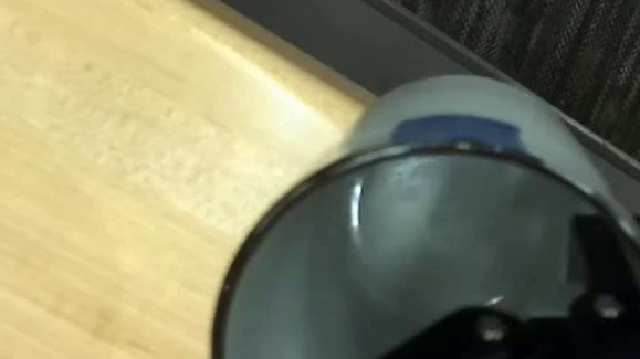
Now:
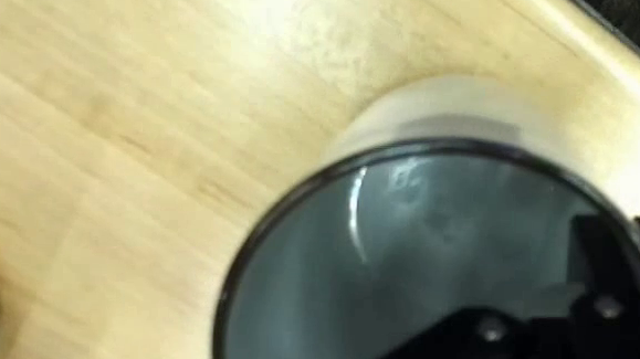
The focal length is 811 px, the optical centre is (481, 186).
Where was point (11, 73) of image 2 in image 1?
[31, 297]
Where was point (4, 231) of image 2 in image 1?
out of view
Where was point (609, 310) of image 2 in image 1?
on the gripper
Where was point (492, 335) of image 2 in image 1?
on the gripper
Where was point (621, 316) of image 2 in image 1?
on the gripper
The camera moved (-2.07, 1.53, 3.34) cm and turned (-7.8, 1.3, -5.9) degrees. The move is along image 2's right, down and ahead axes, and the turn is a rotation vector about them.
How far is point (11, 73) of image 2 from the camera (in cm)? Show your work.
In image 1: (31, 297)
Lens distortion: small
Without the rotation = (31, 297) rotated by (7.8, -1.3, 5.9) degrees = (6, 139)
Disparity in y = 139 - 73 = 66 px
Pixels from centre = 139 - 186 = -47 px
Depth = (focal length * move down - pixels from centre * move ahead) / disparity = (811 * 1.53 - (-47) * 3.34) / 66 = (1240.83 - (-156.98)) / 66 = 1397.81 / 66 = 21.2 cm
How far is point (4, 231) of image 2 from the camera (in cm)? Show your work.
In image 1: out of view, so can't triangulate
Depth by eye ≈ 22.3 cm
